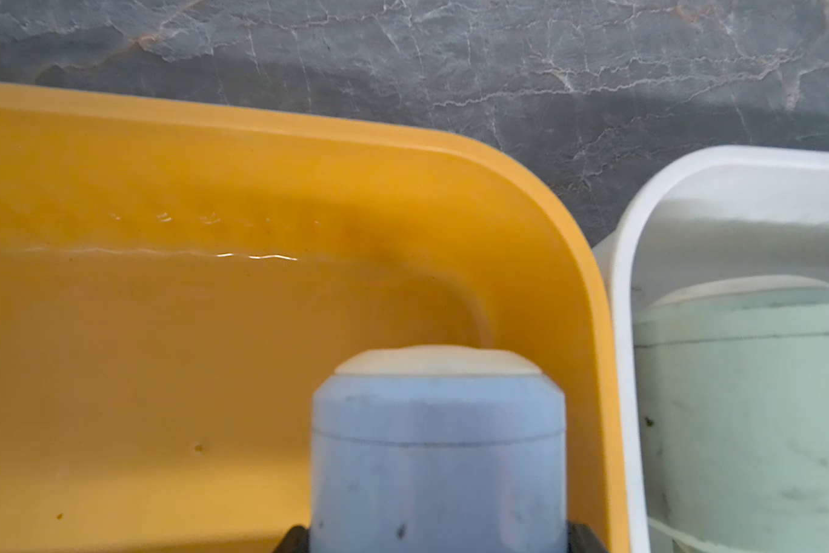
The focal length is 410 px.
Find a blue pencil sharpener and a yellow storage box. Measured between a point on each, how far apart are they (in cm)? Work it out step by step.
Blue pencil sharpener: at (437, 449), depth ~ 6.8 cm
Yellow storage box: at (224, 122), depth ~ 9.9 cm
Offset across the image ~ 8.4 cm
Depth offset = 9.9 - 6.8 = 3.1 cm
Distance = sqrt(offset across the image**2 + depth offset**2) = sqrt(8.4**2 + 3.1**2) = 9.0 cm
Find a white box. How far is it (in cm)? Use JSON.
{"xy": [790, 167], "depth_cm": 13.3}
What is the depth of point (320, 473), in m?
0.078
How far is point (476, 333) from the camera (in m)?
0.167
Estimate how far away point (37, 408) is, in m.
0.135
